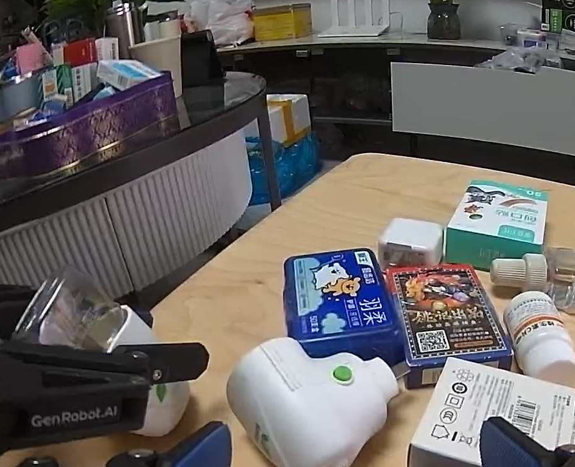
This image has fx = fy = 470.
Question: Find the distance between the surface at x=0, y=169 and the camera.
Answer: ~19.9 inches.

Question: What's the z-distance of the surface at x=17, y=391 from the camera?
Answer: ~4.8 inches.

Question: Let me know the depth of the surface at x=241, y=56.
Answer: ~61.7 inches.

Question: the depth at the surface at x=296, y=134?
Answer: ~56.6 inches.

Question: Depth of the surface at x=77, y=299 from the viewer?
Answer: ~7.7 inches.

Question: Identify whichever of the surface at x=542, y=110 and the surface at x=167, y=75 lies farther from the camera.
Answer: The surface at x=542, y=110.

